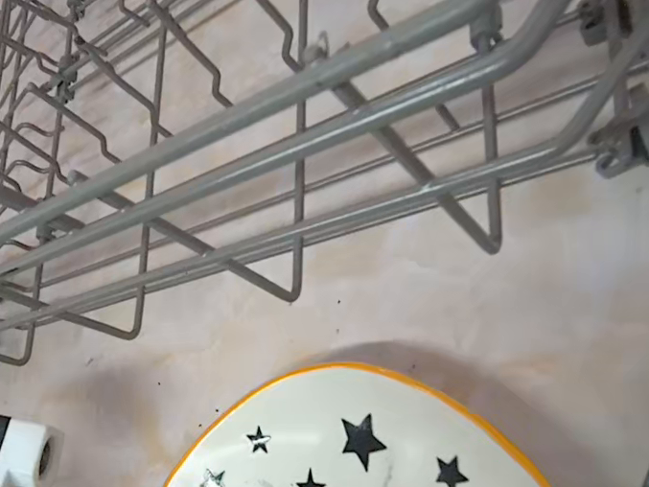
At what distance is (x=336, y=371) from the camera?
285 millimetres

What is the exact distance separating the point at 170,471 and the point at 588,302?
0.221m

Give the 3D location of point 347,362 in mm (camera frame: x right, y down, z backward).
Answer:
(9, 54, -305)

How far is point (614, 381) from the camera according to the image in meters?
0.244

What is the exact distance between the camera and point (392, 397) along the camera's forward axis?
0.269 m

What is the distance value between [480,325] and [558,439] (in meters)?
0.052

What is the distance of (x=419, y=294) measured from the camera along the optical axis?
29.8cm

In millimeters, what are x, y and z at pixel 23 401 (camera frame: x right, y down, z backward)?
(-224, 109, -439)

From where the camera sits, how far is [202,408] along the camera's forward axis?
34.1cm

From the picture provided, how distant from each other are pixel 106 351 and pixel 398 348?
20.8 cm

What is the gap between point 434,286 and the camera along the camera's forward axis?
0.295 metres

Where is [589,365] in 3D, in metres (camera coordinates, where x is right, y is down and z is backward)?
(0.094, 0.044, -0.251)

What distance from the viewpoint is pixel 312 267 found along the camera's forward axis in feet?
1.099

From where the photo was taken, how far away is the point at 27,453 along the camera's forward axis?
288 millimetres

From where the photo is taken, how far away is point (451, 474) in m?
0.249
